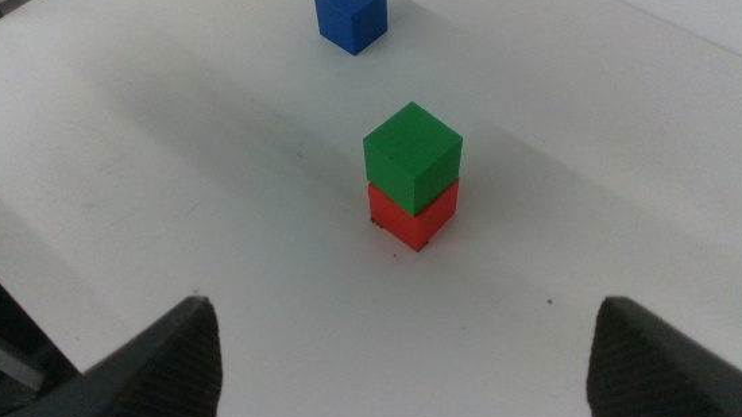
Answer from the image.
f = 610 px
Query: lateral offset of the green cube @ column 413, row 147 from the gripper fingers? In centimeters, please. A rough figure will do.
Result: 2cm to the right
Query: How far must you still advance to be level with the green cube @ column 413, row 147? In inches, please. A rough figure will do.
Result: 11in
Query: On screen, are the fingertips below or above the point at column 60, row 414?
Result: above
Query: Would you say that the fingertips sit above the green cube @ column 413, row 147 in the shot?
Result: no
